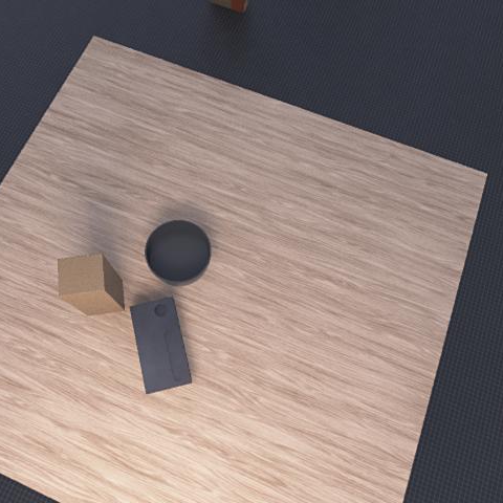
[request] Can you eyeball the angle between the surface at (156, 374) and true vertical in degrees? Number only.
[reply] 90
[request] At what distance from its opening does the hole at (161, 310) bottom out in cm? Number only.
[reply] 1.0
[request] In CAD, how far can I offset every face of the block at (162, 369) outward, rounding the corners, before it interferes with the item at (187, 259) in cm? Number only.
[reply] 2.7
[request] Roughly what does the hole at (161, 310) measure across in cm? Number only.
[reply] 2.7
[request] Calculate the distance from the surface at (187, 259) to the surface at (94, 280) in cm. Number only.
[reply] 26.4
